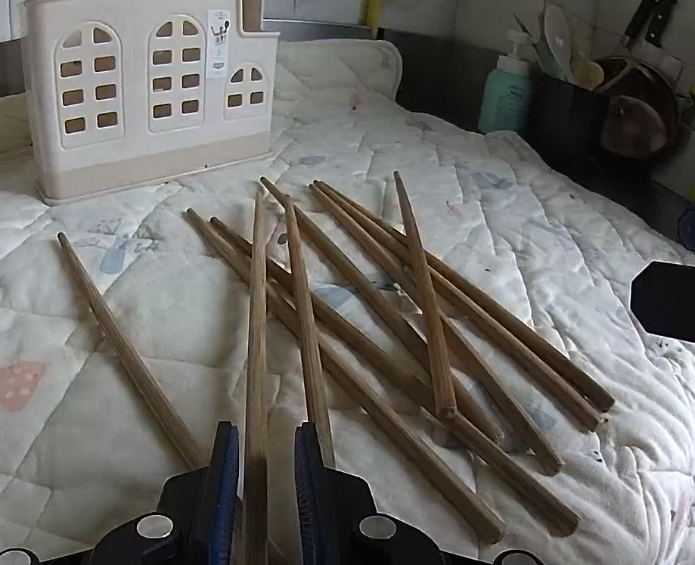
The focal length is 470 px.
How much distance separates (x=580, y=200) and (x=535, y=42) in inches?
11.13

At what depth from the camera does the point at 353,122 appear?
1.690 ft

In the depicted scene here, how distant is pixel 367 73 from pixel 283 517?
0.584m

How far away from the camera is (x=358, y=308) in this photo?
0.214m

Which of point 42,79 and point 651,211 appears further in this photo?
point 651,211

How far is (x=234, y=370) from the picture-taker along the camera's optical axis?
169mm

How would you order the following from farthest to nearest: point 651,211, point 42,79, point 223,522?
point 651,211 → point 42,79 → point 223,522

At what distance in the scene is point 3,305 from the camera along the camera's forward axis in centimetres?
17.3

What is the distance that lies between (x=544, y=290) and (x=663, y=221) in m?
0.351

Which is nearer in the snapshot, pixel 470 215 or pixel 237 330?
pixel 237 330

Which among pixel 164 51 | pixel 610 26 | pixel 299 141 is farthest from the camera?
pixel 610 26

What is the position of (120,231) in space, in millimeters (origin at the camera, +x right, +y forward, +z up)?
(-128, 243, 31)

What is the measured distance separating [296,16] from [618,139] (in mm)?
533

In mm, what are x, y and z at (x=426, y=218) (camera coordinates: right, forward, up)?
(54, 312, 43)

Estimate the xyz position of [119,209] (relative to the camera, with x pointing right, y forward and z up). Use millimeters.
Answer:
(-141, 265, 48)

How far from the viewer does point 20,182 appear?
11.40 inches

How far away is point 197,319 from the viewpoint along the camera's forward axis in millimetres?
190

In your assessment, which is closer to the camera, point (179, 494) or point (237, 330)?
point (179, 494)

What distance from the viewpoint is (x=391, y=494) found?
0.442ft

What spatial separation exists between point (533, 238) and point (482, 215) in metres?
0.043

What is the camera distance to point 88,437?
130 millimetres

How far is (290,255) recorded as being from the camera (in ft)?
0.766

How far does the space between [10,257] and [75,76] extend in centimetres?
12.1
